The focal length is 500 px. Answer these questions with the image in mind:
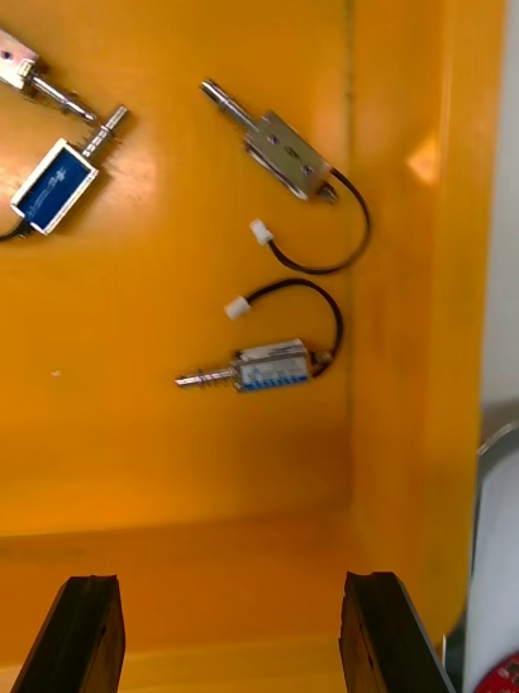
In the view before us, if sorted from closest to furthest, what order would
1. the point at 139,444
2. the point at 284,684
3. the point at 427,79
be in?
1. the point at 427,79
2. the point at 284,684
3. the point at 139,444

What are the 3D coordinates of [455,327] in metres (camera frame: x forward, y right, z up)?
(0.143, 0.055, 0.005)

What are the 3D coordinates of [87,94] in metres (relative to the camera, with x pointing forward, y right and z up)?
(0.177, -0.062, 0.091)

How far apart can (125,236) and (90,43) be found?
6.7 cm

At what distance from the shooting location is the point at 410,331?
15.5 cm

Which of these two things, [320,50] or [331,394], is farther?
[331,394]

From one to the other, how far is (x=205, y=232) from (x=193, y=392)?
6.5 centimetres

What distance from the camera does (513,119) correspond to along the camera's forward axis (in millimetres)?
196

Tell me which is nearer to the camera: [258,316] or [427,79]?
[427,79]

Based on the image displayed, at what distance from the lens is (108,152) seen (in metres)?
0.182

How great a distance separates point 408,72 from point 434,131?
0.026m

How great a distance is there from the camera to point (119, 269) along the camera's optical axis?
0.192 m

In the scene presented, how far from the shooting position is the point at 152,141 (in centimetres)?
18.3

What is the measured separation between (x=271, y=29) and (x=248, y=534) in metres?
0.200

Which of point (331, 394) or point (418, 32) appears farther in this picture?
point (331, 394)

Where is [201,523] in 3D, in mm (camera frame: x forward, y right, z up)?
(223, -26, -80)

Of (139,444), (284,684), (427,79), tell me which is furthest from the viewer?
(139,444)

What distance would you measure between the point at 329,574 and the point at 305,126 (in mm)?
172

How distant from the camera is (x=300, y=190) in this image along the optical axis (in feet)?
0.583

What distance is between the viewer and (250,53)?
0.180 metres

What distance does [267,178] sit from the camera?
0.625ft

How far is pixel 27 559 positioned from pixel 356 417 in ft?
0.508

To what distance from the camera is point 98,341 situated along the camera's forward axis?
0.198m
